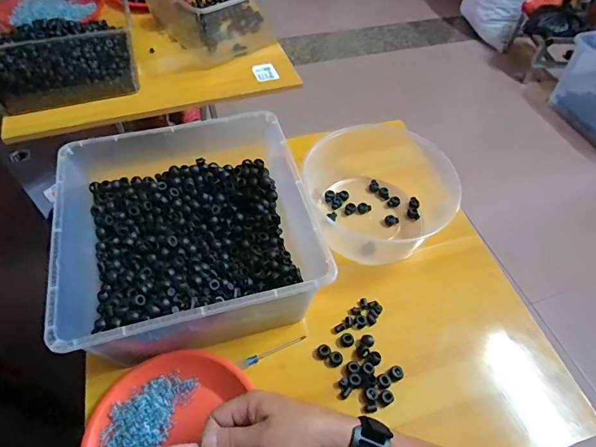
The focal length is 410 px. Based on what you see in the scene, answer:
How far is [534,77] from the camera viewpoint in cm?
161.9

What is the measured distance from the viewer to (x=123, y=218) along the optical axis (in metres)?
0.584

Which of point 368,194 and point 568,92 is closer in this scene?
point 368,194

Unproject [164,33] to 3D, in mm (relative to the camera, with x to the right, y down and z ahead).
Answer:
(-310, -443, 950)

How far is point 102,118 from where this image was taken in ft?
2.755

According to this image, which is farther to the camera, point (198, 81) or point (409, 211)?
point (198, 81)

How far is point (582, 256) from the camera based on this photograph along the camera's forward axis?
1.485 meters

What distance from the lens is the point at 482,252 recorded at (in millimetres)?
620

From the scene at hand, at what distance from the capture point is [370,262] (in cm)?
61.7

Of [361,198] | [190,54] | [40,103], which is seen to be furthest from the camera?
[190,54]

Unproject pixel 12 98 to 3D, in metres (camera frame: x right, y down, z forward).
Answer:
(-0.544, -0.238, 0.777)

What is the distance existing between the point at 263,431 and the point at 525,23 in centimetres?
183.0

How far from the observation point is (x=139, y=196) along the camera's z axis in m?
0.600

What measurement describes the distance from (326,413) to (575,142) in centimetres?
149.9

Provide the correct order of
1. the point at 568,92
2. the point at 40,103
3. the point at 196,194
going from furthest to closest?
the point at 568,92, the point at 40,103, the point at 196,194

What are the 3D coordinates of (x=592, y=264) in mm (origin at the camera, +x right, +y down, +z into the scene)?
(1056, 146, 1463)

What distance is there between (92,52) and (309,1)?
6.869ft

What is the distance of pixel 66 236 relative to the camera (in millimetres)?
490

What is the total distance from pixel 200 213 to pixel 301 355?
249 mm

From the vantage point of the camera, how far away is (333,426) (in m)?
0.380

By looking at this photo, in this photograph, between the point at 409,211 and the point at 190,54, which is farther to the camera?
the point at 190,54

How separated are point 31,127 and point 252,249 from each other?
0.527 metres

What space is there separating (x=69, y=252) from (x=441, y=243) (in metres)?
0.510
